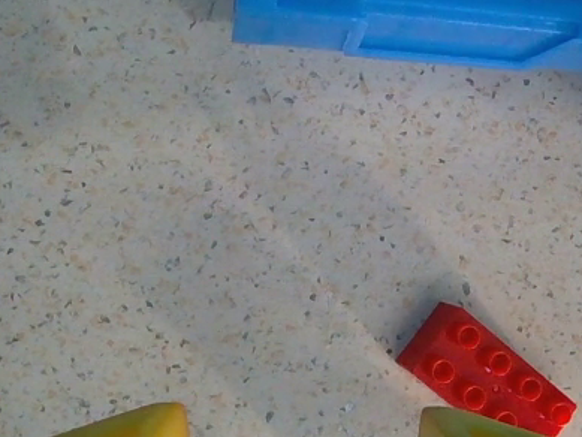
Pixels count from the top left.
Q1. distance camera the red lego seen at <485, 370>
Measure in cm.
A1. 21.9 centimetres

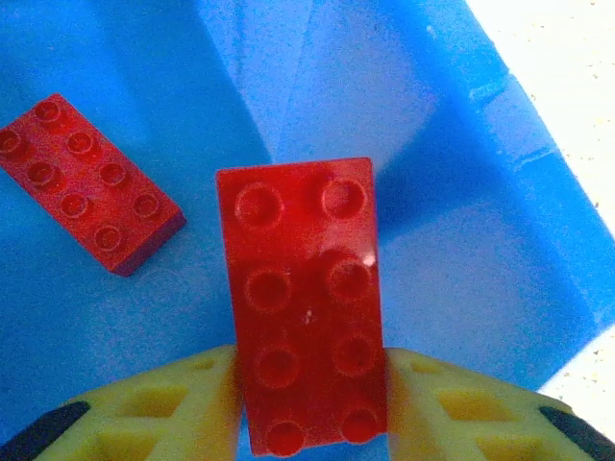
Q2. distance camera the red brick seen at <307, 288>
Measure in cm.
A2. 7.9 centimetres

